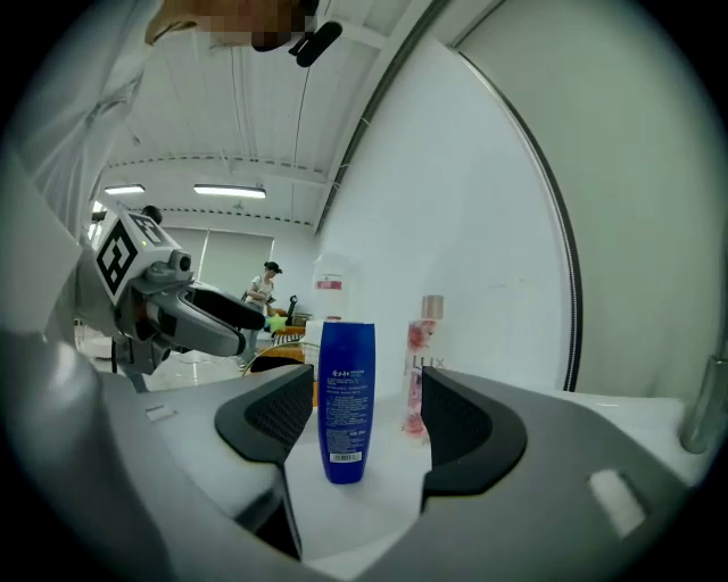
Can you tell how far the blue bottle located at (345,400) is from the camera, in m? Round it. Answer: Looks like 0.14 metres.
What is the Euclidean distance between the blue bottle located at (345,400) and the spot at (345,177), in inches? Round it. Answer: Just about 93 inches.
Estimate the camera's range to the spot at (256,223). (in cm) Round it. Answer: Roughly 337 centimetres from the viewpoint.
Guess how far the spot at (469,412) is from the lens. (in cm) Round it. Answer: Roughly 5 centimetres.
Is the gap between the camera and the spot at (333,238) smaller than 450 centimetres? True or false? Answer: true
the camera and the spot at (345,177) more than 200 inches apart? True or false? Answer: false
